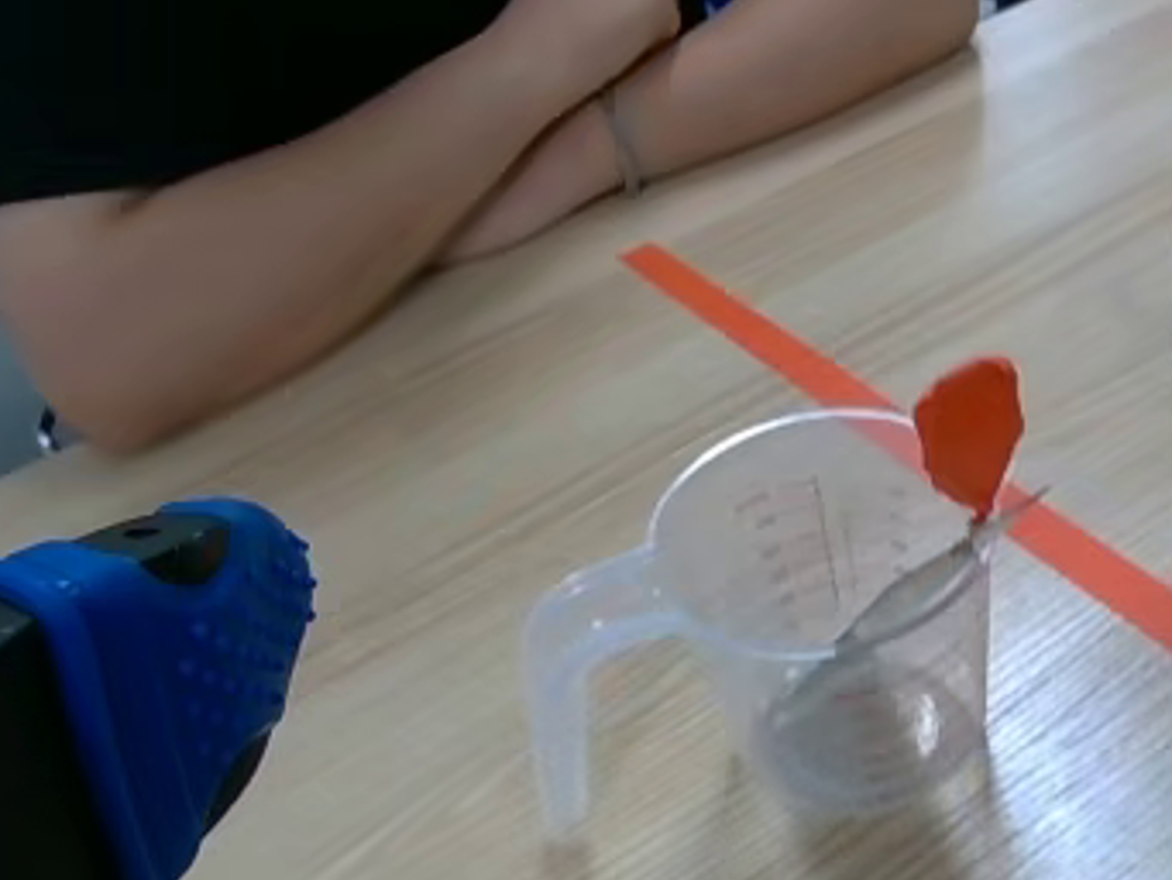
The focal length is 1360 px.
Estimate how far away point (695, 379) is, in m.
0.57
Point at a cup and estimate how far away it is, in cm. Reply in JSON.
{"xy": [799, 517], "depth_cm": 40.2}
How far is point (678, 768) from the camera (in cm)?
41.2
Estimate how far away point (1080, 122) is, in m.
0.68
